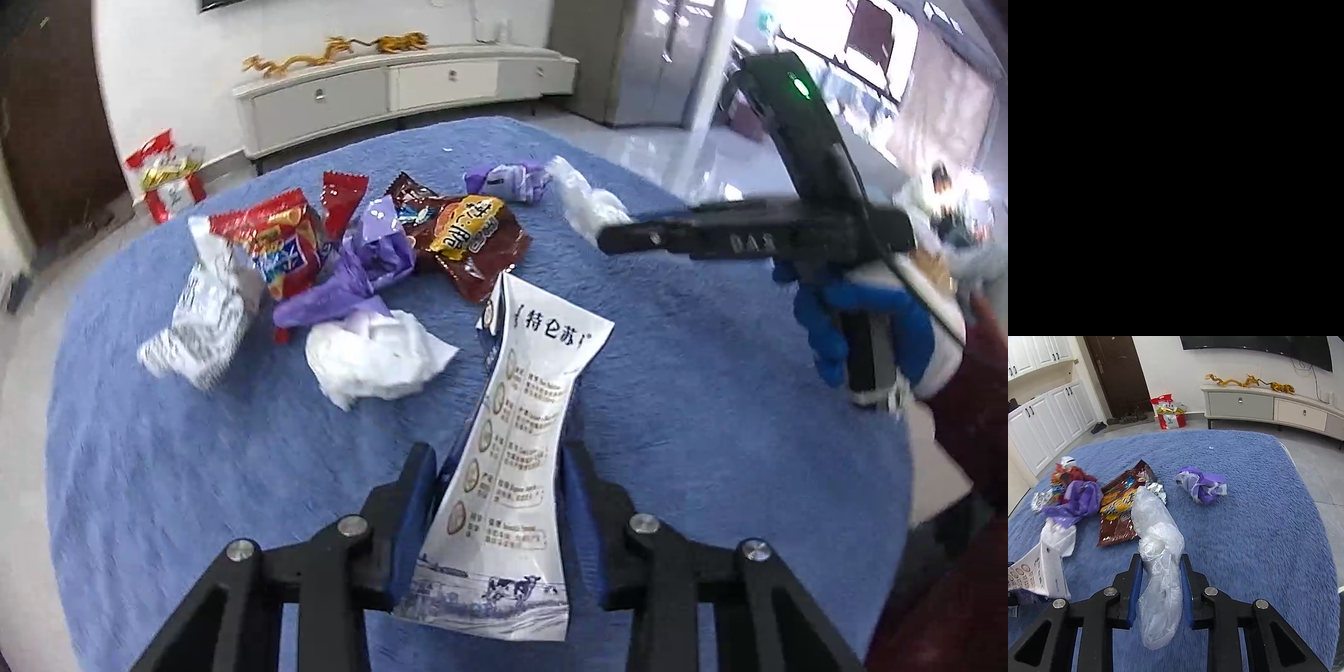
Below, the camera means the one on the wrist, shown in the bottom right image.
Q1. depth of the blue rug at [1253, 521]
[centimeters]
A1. 16.9 centimeters

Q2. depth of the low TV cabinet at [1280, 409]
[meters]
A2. 1.116 meters

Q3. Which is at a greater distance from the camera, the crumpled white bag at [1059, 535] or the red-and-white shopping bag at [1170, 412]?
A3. the red-and-white shopping bag

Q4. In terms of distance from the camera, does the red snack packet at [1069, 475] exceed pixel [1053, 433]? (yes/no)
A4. no

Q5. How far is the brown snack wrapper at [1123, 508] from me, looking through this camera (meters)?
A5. 0.179 meters

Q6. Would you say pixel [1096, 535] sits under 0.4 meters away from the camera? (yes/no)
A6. yes

